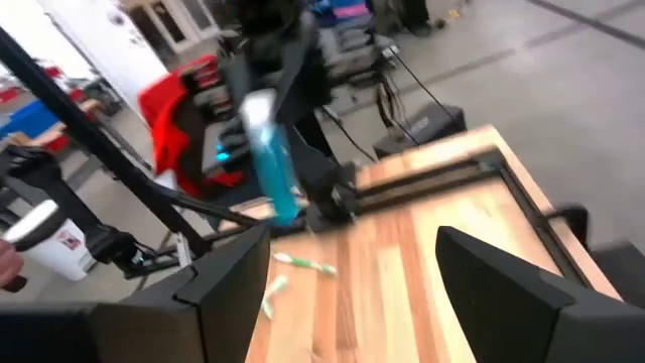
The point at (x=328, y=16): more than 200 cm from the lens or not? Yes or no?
No.
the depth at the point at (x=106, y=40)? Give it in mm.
Roughly 3772 mm.
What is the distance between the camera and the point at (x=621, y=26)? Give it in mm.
The depth is 2354 mm.
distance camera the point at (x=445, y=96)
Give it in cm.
Looks like 258.1 cm.
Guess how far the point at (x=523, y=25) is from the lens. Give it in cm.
It's about 295.6 cm away.
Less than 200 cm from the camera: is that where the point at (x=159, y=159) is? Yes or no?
Yes.
